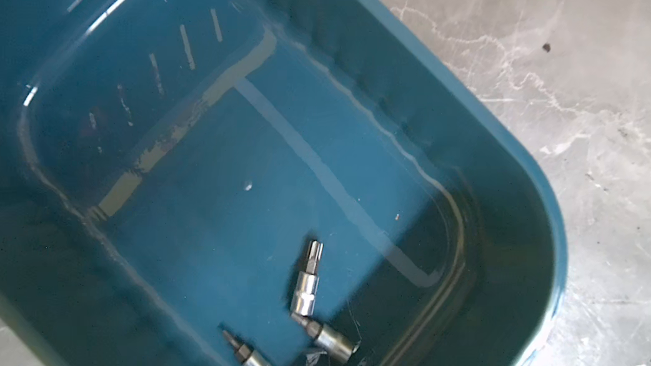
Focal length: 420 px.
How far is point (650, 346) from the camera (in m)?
0.220
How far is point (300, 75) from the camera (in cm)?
21.7
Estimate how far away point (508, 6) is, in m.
0.233
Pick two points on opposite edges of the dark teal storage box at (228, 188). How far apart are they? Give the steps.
Real size ~ 16.5 cm
Opposite edges: (47, 365), (399, 22)
Size in pixels = sqrt((399 - 47)**2 + (365 - 22)**2) = 491 px
